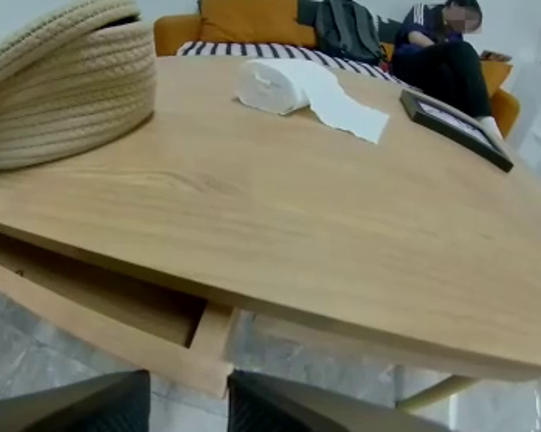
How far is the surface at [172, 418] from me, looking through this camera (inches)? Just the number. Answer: 12.7
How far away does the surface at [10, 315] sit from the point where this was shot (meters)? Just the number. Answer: 0.336
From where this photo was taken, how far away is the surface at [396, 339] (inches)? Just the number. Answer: 3.5
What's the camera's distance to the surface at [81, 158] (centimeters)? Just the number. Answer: 13.8
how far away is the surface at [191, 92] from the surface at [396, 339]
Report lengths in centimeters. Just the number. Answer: 28.2
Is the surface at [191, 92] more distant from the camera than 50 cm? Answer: No.
